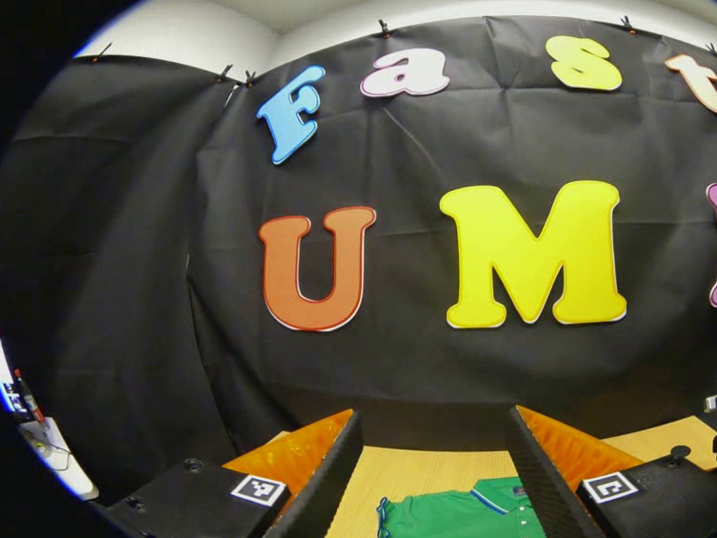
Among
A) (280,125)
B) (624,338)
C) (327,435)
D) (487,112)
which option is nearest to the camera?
(327,435)

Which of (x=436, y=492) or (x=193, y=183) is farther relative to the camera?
(x=193, y=183)

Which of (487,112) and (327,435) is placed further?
(487,112)

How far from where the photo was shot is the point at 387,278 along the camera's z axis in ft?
1.87

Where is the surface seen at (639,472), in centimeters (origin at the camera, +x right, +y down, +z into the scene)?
(7.6, 6.9, 3.9)

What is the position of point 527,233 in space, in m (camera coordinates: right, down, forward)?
(0.285, -0.074, 0.461)

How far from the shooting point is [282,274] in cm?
67.9

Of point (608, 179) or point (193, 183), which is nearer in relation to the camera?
point (608, 179)

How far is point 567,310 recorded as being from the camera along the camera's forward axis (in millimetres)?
425

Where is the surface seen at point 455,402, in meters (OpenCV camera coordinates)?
(0.170, 0.285, 0.498)

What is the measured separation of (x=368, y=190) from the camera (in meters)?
0.62

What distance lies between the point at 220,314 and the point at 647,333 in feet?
3.16

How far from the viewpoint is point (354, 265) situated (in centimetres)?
60.2

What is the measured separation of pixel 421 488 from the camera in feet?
1.34

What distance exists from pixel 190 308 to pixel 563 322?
34.82 inches

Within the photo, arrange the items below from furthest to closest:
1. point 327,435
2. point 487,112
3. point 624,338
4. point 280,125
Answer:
point 280,125
point 487,112
point 624,338
point 327,435

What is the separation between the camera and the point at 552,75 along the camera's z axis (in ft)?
1.53

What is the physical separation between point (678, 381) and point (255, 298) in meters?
0.97

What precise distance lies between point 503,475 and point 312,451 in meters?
0.53

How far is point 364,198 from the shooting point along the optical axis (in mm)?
622

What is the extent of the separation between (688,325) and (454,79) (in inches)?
31.73

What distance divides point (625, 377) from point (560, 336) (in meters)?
0.19

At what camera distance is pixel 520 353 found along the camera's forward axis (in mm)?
455
